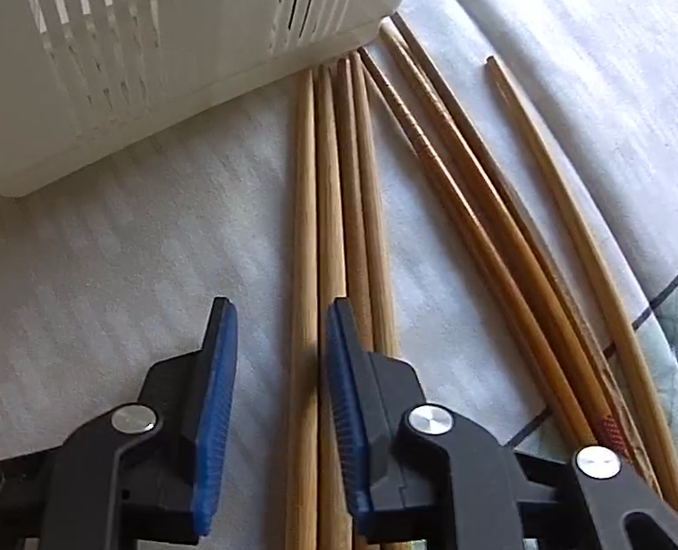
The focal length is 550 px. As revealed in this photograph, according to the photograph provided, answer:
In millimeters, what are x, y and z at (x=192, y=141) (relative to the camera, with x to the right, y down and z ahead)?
(-41, -37, 146)

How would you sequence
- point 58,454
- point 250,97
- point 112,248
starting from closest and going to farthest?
point 58,454 → point 112,248 → point 250,97

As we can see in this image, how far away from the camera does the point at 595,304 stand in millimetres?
163

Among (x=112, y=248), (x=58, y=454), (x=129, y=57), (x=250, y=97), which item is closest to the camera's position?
(x=58, y=454)

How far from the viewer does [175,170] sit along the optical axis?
0.468 ft

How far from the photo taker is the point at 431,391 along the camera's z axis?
14.3 centimetres

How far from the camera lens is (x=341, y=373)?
0.331 feet

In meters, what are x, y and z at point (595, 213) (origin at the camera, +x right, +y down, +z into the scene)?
(0.088, -0.018, 0.173)

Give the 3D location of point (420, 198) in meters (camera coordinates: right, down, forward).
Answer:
(0.024, -0.022, 0.158)

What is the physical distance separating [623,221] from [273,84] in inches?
5.01

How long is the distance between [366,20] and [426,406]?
0.367 feet

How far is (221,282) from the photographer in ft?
0.453

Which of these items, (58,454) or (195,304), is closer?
(58,454)

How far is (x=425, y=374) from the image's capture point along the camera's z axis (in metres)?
0.144

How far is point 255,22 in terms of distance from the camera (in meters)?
0.117

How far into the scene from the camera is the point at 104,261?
132 millimetres

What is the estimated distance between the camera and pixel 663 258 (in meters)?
0.174

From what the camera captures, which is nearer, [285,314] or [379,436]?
[379,436]

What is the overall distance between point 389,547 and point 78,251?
0.110m

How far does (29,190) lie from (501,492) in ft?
0.427

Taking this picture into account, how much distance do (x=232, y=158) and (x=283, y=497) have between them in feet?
0.299

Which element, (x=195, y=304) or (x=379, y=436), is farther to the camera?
(x=195, y=304)

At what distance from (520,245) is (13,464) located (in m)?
0.139
